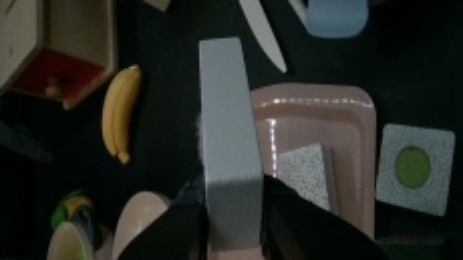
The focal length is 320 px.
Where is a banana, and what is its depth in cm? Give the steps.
Location: (123, 111)
Endpoints: (104, 110), (130, 114)
Span in pixels = sqrt((130 - 104)^2 + (114 - 110)^2) = 26 px
Real span: about 3.2 cm
Distance = focal length * real span / span in pixels = 320 * 3.2 / 26 = 39.4 cm
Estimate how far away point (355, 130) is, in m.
0.228
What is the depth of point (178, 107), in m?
0.352
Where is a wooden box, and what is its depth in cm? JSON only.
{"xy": [47, 15], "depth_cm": 37.9}
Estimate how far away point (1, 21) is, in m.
0.450
